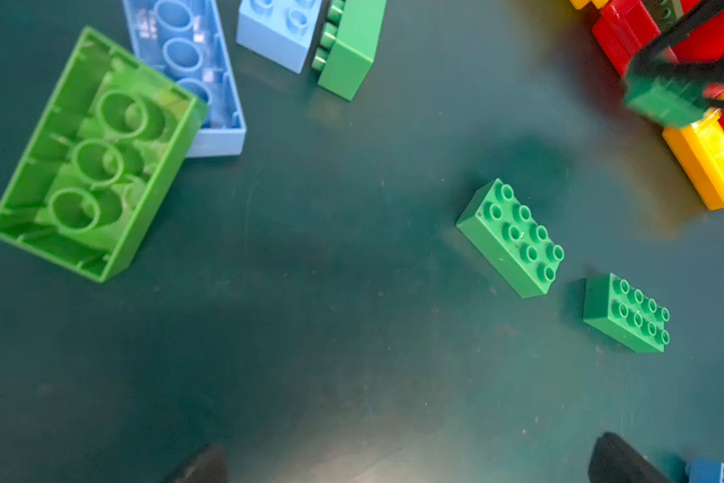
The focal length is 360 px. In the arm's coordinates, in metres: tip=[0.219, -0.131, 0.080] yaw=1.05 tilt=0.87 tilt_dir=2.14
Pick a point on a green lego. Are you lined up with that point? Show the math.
Green lego: at (118, 123)
Spot straight below the gripper: (316, 420)
Offset right in the picture ≈ -0.079 m
Offset up in the picture ≈ 0.090 m
Picture right, in the arm's axes = (cos(yaw), sin(yaw)) = (cos(1.05), sin(1.05)) = (0.498, 0.867)
Picture up, in the arm's axes = (-sin(yaw), cos(yaw)) = (-0.867, 0.498)
Move = offset right · picture right + offset up · picture up = -0.079 · (0.498, 0.867) + 0.090 · (-0.867, 0.498) = (-0.117, -0.024) m
Goal = tip + move = (0.219, -0.131) + (-0.117, -0.024) = (0.102, -0.155) m
Length of the move = √((-0.117)² + (-0.024)²) = 0.119 m
Lined up (within 0.02 m)? 0.119 ≥ 0.02, so no
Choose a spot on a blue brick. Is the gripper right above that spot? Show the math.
Blue brick: at (279, 9)
Spot straight below the gripper: (316, 420)
Offset right in the picture ≈ -0.035 m
Offset up in the picture ≈ 0.168 m
Picture right, in the arm's axes = (cos(yaw), sin(yaw)) = (cos(1.05), sin(1.05)) = (0.498, 0.867)
Picture up, in the arm's axes = (-sin(yaw), cos(yaw)) = (-0.867, 0.498)
Move = offset right · picture right + offset up · picture up = -0.035 · (0.498, 0.867) + 0.168 · (-0.867, 0.498) = (-0.163, 0.053) m
Goal = tip + move = (0.219, -0.131) + (-0.163, 0.053) = (0.056, -0.078) m
Length of the move = √((-0.163)² + 0.053²) = 0.171 m
Lined up (within 0.02 m)? 0.171 ≥ 0.02, so no
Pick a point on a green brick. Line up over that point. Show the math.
Green brick: at (498, 224)
Spot straight below the gripper: (316, 420)
Offset right in the picture ≈ 0.093 m
Offset up in the picture ≈ 0.091 m
Picture right, in the arm's axes = (cos(yaw), sin(yaw)) = (cos(1.05), sin(1.05)) = (0.498, 0.867)
Picture up, in the arm's axes = (-sin(yaw), cos(yaw)) = (-0.867, 0.498)
Move = offset right · picture right + offset up · picture up = 0.093 · (0.498, 0.867) + 0.091 · (-0.867, 0.498) = (-0.033, 0.126) m
Goal = tip + move = (0.219, -0.131) + (-0.033, 0.126) = (0.186, -0.005) m
Length of the move = √((-0.033)² + 0.126²) = 0.130 m
Lined up already (within 0.02 m)? 0.130 ≥ 0.02, so no
